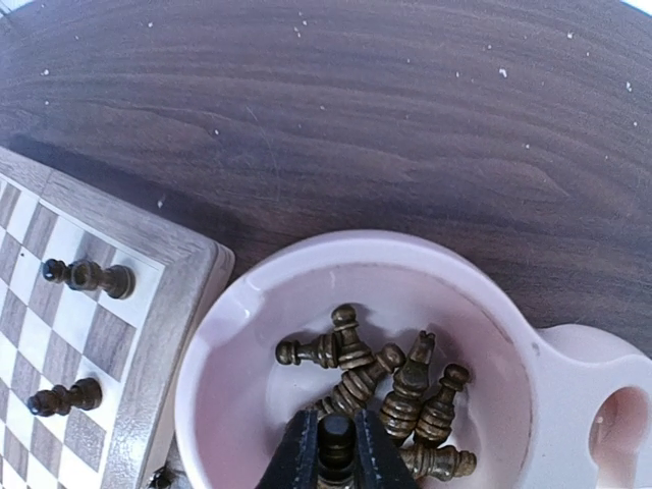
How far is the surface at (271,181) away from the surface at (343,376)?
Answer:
10.4 cm
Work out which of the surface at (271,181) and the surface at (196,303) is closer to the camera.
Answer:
the surface at (196,303)
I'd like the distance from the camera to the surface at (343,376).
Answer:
13.9 cm
